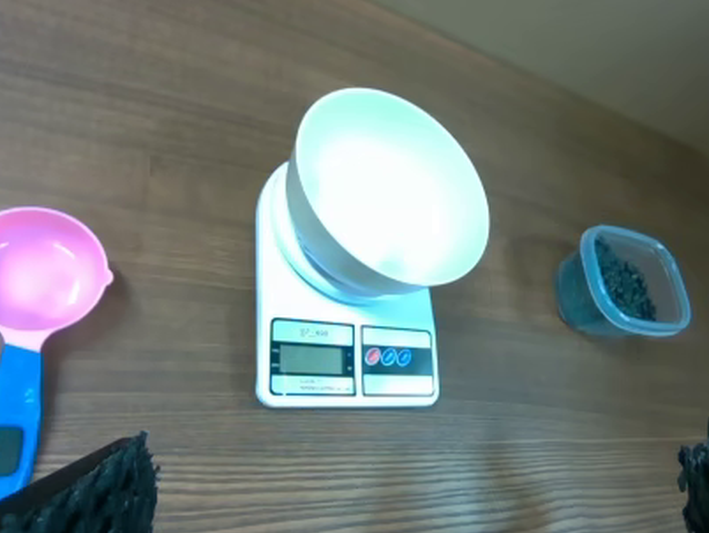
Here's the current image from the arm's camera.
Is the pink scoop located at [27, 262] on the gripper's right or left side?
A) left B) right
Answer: A
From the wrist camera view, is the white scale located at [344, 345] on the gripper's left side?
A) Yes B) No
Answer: A
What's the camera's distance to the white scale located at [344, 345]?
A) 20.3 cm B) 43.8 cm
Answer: B
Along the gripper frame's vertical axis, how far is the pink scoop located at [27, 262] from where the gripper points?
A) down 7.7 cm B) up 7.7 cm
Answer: A
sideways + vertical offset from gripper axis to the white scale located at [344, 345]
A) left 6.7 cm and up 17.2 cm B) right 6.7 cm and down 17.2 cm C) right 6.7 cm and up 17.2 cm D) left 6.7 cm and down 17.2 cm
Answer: D
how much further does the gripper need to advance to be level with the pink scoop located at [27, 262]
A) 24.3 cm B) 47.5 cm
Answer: A
